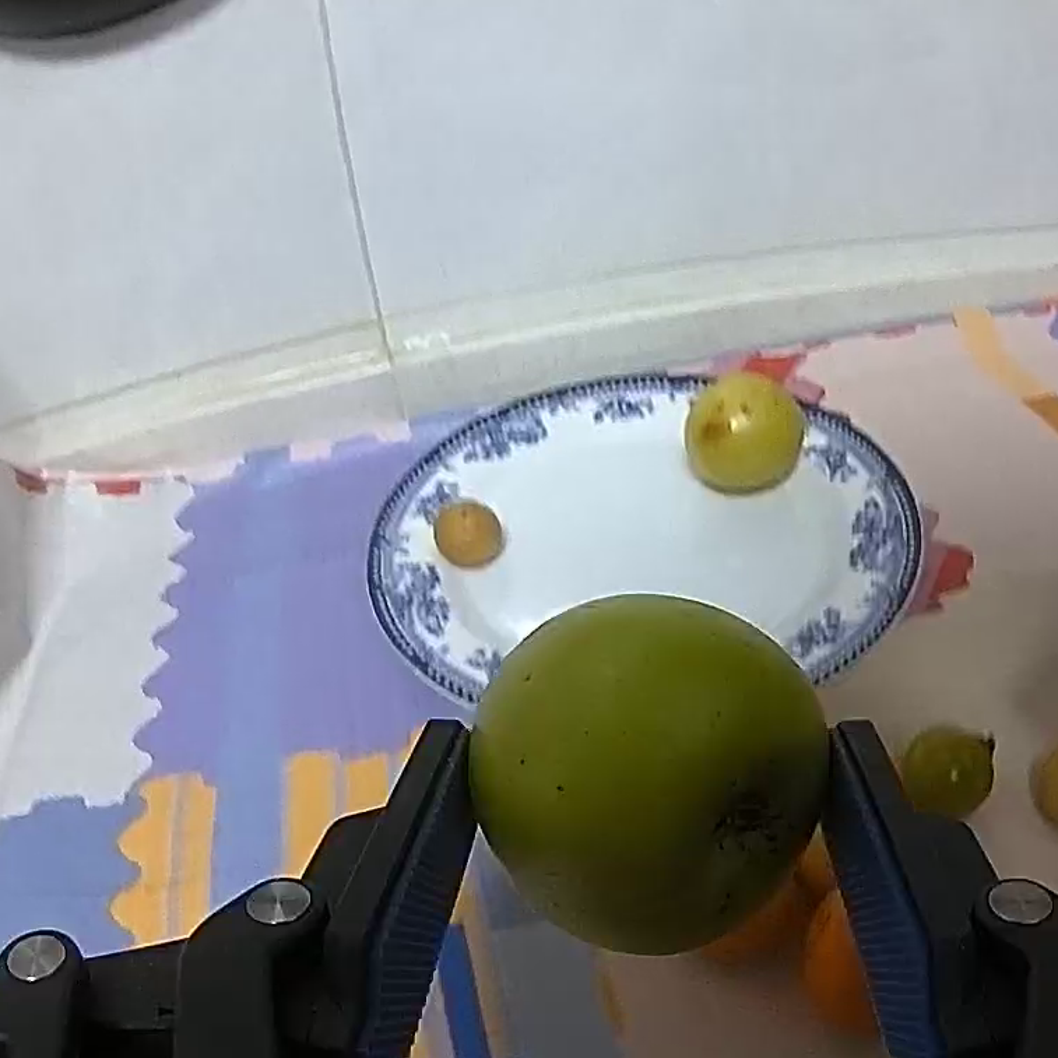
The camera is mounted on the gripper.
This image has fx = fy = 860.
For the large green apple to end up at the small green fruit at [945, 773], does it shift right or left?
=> Right
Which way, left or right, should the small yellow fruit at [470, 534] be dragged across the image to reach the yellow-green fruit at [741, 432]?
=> Right
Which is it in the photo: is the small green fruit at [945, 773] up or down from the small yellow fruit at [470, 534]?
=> Down
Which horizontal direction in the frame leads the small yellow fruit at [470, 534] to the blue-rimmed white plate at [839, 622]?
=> Right
